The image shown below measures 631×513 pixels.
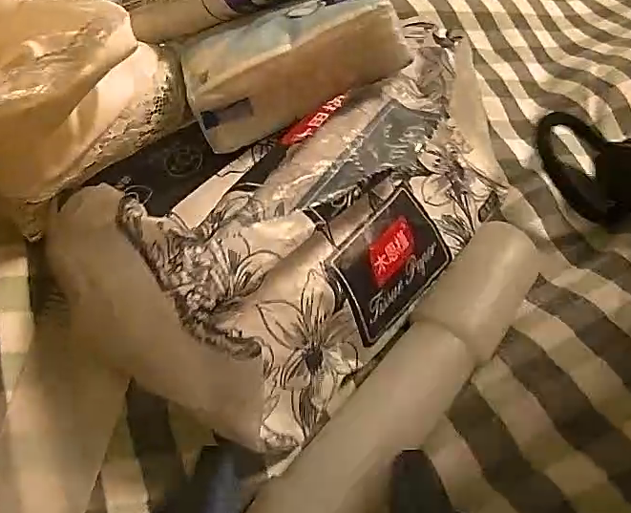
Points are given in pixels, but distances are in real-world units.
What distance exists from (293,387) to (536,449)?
0.052m

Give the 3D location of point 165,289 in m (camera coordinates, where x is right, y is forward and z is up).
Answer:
(-0.029, 0.110, -0.006)

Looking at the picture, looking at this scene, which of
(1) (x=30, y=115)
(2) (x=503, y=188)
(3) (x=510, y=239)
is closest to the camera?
(1) (x=30, y=115)

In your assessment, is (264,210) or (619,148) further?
(619,148)

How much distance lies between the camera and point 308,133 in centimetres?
13.1

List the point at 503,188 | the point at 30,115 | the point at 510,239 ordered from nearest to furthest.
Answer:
1. the point at 30,115
2. the point at 510,239
3. the point at 503,188

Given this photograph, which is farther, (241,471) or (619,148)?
(619,148)

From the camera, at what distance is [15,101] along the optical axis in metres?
0.111

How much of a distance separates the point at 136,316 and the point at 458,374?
71mm

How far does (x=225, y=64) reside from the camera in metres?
0.132

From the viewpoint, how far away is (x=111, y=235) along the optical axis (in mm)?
117

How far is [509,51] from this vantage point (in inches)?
8.83

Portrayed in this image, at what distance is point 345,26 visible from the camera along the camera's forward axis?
0.129m

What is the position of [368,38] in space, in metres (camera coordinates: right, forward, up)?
(0.012, 0.131, 0.051)

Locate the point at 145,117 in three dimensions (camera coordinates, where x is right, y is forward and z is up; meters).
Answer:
(-0.040, 0.132, 0.033)

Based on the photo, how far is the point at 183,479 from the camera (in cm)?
11.6

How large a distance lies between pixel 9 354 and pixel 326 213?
8.0 centimetres

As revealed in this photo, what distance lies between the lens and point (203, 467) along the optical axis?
4.17 inches

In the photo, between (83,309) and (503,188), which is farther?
(503,188)

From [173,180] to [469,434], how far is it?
85 mm

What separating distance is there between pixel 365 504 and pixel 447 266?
0.060 m

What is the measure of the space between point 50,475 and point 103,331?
0.034m

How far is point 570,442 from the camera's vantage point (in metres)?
0.109
